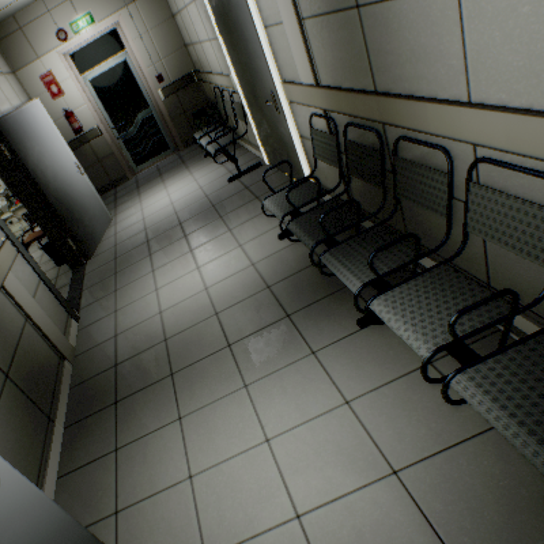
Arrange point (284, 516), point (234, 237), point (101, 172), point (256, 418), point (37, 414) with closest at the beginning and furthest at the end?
point (284, 516)
point (256, 418)
point (37, 414)
point (234, 237)
point (101, 172)

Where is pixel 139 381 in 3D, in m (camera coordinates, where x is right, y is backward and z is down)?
(-1.07, -3.30, 0.88)

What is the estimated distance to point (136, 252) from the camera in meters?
5.65

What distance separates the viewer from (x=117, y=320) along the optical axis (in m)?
4.28

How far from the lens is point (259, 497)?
213cm

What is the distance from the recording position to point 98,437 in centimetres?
291

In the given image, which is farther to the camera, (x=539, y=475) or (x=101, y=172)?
(x=101, y=172)

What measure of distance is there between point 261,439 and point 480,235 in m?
1.54

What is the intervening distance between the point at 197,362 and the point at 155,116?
7.24 metres

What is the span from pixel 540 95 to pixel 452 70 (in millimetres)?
477

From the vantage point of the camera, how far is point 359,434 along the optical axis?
2273 mm

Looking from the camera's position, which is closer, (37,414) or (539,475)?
(539,475)

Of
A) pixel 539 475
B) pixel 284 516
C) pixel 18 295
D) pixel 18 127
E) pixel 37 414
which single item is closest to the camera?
pixel 539 475

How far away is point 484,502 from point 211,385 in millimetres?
1735

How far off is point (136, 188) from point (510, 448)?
7763mm

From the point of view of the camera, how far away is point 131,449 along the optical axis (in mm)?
2704

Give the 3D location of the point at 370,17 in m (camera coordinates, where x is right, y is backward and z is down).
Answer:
(0.48, -2.58, -1.30)

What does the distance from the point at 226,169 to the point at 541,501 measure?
6.08 metres

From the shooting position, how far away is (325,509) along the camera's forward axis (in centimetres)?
198

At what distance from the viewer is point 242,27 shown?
15.1ft

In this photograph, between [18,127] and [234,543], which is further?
[18,127]

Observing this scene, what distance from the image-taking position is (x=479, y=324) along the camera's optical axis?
2022 millimetres

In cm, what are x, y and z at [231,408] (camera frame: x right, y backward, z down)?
(-27, -272, 89)
